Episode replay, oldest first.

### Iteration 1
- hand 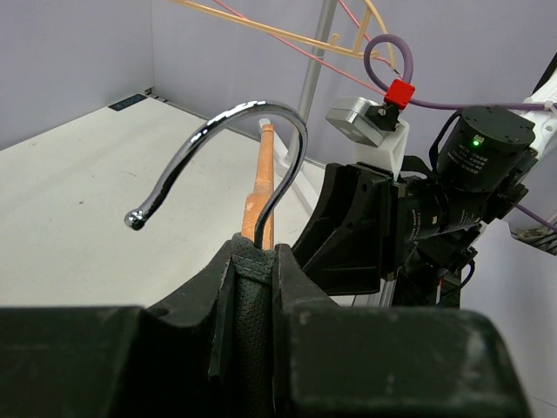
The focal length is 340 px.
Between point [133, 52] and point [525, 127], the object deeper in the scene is point [133, 52].
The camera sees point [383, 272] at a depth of 11.6 inches.

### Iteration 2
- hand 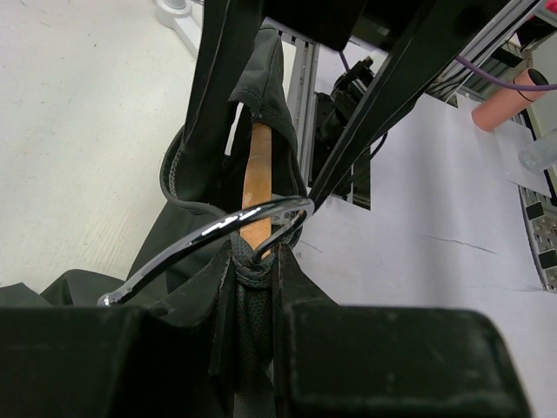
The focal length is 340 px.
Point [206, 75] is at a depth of 4.7 inches.
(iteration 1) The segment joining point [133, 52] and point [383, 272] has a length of 32.9 inches.
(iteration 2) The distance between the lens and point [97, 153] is 16.7 inches.
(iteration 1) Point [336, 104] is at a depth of 11.5 inches.
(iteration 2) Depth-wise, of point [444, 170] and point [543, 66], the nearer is point [444, 170].
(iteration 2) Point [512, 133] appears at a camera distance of 32.2 inches.
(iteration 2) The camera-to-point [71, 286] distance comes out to 13.3 inches.
